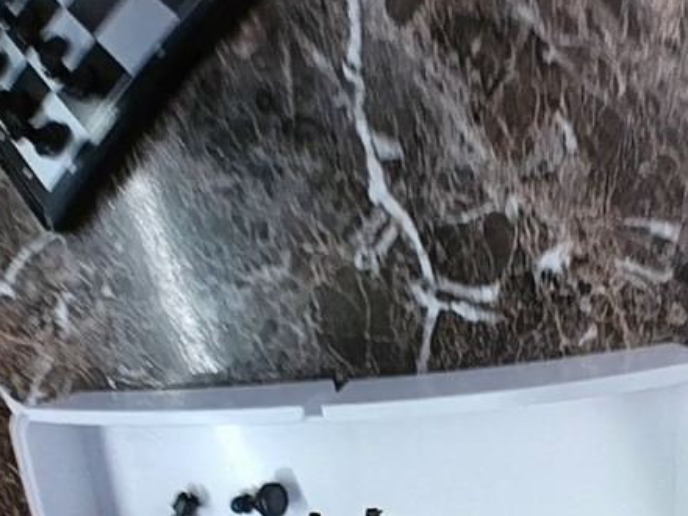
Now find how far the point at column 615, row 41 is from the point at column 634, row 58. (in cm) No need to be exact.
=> From the point at column 634, row 58 to the point at column 615, row 41 it is 1 cm.
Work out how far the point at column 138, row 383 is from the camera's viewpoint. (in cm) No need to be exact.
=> The distance from the camera to the point at column 138, row 383 is 22 cm.
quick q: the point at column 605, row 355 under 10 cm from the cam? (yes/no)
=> no
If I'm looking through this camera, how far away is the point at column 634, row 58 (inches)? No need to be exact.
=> Along the camera's viewing axis, the point at column 634, row 58 is 7 in out.
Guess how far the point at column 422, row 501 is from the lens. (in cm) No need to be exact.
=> Along the camera's viewing axis, the point at column 422, row 501 is 19 cm out.
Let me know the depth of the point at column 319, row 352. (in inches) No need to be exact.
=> In camera coordinates, the point at column 319, row 352 has a depth of 8 in.
